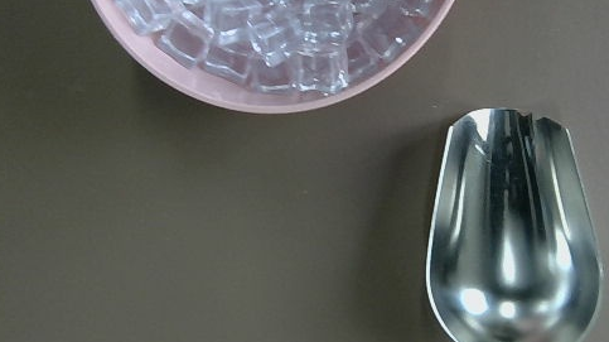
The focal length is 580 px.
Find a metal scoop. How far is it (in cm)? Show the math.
Location: (515, 274)
Edge pixels: (426, 270), (599, 292)
Size in the image = √((599 - 426)² + (292 - 270)²) = 174 px
Physical size ≈ 9.7 cm
Distance = focal length · physical size / size in the image = 580 · 9.7 / 174 = 32.3 cm
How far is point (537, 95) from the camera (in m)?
0.364
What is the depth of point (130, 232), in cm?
39.0
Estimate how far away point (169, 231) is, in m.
0.387
